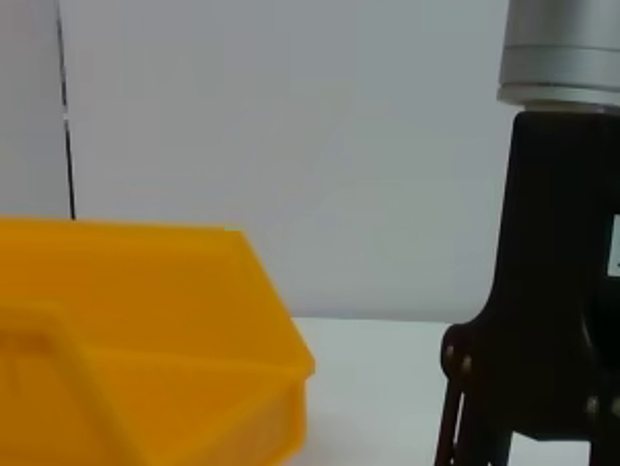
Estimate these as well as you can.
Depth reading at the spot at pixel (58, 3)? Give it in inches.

34.9 inches.

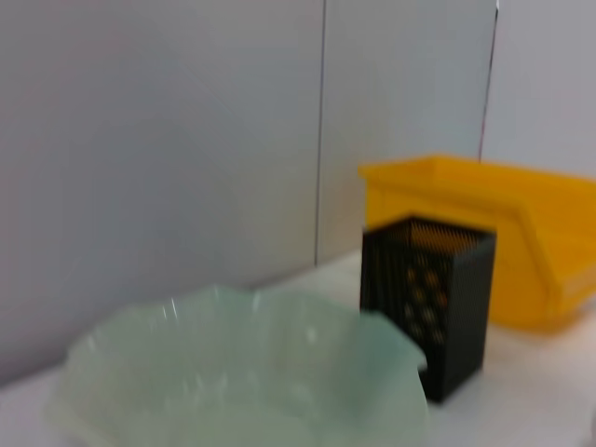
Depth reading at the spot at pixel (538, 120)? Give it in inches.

34.0 inches.

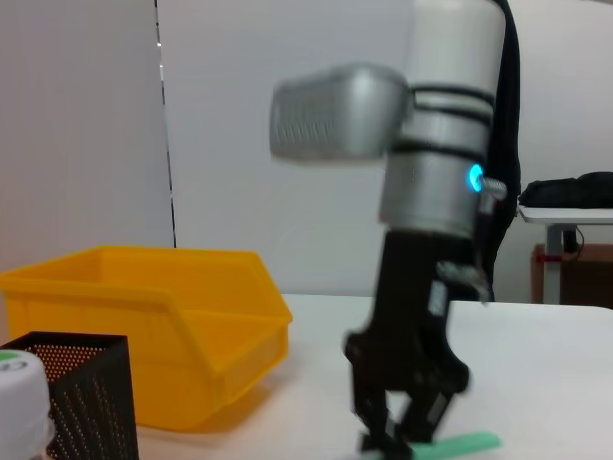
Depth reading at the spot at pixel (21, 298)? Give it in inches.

19.8 inches.

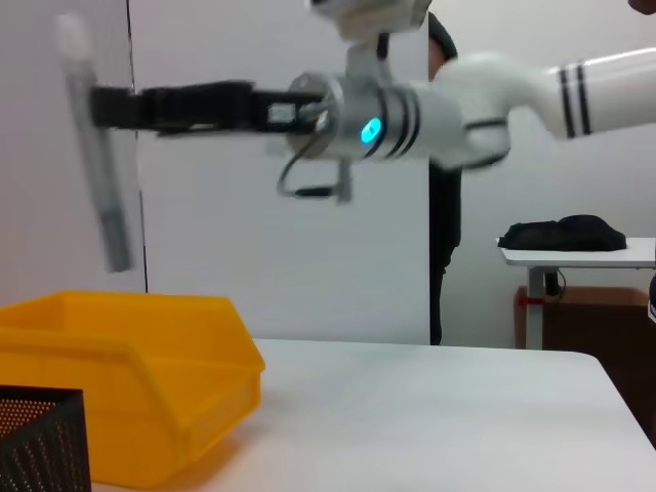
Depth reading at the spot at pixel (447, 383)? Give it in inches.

26.6 inches.

